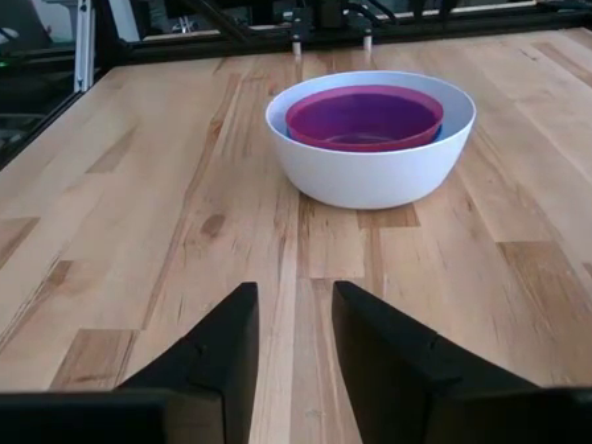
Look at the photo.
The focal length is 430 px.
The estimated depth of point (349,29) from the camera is 67 cm.
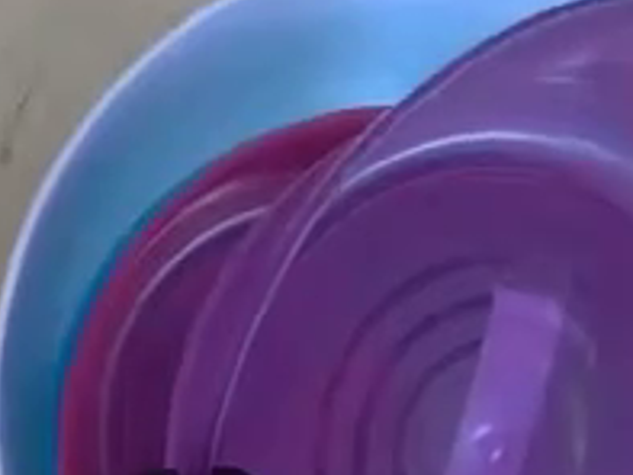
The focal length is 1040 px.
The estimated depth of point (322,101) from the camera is 19 cm.
